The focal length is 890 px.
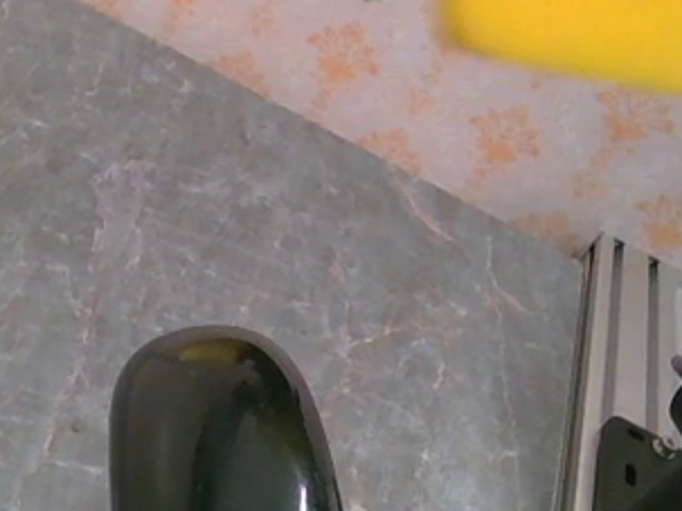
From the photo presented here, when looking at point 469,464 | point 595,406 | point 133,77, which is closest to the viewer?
point 469,464

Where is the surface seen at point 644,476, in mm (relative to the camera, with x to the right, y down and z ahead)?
(169, 124, 520)

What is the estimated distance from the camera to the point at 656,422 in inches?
22.47

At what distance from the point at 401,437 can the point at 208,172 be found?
21.9cm

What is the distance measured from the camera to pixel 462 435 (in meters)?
0.492

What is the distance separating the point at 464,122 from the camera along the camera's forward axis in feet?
2.322

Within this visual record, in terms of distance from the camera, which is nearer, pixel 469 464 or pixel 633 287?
pixel 469 464

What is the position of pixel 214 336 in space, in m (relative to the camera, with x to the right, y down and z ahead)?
(-0.012, 0.008, 0.085)

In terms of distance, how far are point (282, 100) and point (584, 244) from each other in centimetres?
27.0

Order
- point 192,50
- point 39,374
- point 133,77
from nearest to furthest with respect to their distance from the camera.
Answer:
point 39,374 → point 133,77 → point 192,50

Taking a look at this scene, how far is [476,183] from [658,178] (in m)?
0.133

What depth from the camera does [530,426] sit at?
520mm

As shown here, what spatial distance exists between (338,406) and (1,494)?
183 mm

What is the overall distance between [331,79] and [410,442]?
34.7 centimetres

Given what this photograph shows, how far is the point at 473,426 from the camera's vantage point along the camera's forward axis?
1.640ft

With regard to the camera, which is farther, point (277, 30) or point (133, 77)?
point (277, 30)

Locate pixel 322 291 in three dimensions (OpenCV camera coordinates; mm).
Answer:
(-12, 22, 535)

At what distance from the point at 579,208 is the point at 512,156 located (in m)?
0.067

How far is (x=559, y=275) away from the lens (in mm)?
656

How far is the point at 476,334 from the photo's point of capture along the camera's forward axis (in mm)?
563

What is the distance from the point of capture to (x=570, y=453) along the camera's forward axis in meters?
0.517

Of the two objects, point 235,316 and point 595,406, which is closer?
point 235,316

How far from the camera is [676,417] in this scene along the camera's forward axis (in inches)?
16.24
